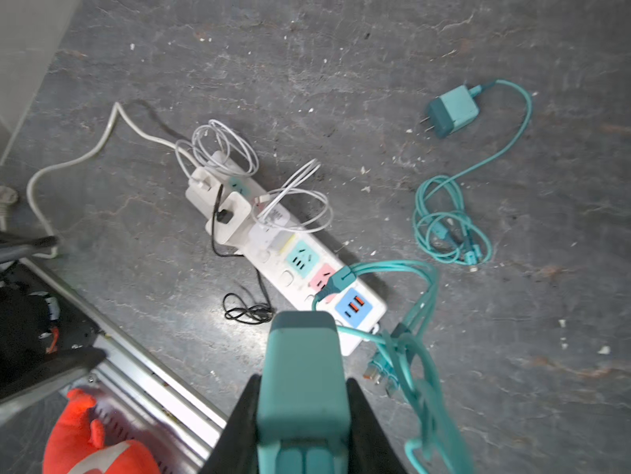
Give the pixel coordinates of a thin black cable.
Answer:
(246, 313)

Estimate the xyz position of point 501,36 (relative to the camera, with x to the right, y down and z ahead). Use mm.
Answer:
(236, -240, 347)

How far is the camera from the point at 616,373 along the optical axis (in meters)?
0.306

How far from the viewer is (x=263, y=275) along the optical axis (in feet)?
1.221

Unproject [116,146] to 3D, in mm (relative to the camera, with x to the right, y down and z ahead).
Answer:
(-329, -140, 425)

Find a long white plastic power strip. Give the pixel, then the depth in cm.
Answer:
(299, 263), 33.6 cm

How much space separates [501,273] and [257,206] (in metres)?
0.302

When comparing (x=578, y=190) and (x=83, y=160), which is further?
(x=83, y=160)

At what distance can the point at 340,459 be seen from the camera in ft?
0.232

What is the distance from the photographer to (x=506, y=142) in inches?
13.33

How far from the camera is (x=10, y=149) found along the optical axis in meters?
0.464

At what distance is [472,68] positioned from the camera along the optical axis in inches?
13.79

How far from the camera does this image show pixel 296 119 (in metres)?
0.381

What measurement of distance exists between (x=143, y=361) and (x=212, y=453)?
42.5 cm

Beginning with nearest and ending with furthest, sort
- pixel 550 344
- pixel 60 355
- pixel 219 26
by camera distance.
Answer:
pixel 60 355 < pixel 550 344 < pixel 219 26

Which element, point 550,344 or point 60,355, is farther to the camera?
point 550,344

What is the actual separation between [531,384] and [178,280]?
47.4cm

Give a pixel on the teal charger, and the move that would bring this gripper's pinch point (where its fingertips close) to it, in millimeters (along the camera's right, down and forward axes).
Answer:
[301,360], offset (0, -13, -9)

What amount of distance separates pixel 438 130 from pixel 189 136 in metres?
0.358

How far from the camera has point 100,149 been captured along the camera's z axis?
0.430 meters
